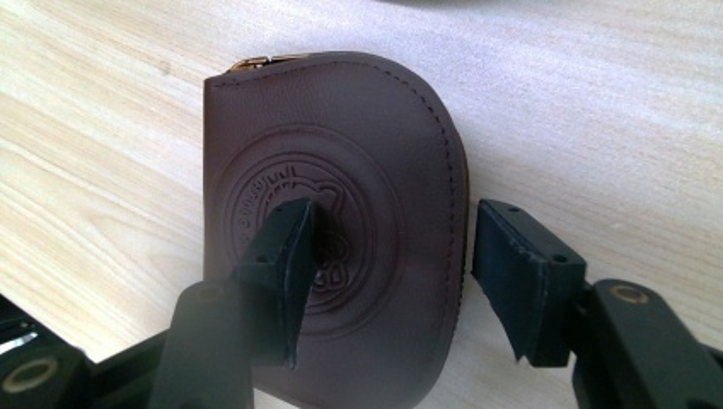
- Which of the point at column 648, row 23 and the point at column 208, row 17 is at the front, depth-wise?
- The point at column 648, row 23 is closer to the camera.
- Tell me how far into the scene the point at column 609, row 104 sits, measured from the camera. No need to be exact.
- Approximately 10 cm.
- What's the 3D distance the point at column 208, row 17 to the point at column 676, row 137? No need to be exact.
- I get 16 cm.
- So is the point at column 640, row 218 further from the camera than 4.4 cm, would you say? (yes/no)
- Yes.
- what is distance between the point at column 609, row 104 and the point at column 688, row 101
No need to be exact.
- The distance is about 2 cm.
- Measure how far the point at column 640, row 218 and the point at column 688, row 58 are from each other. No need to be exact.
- Best guess: 4 cm.
